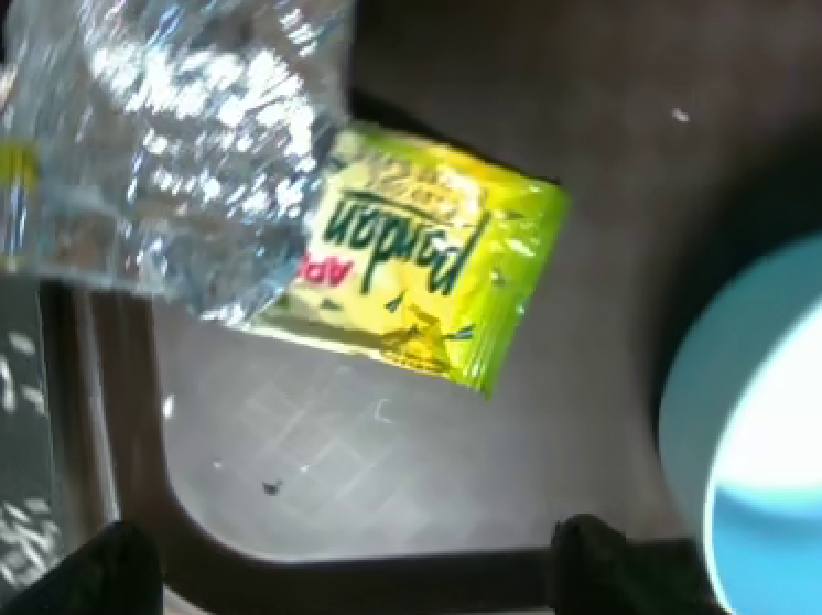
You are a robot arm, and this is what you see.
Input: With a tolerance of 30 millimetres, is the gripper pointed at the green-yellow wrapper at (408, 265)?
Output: yes
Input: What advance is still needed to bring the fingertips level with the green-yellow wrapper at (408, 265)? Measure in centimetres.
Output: 9.4 centimetres
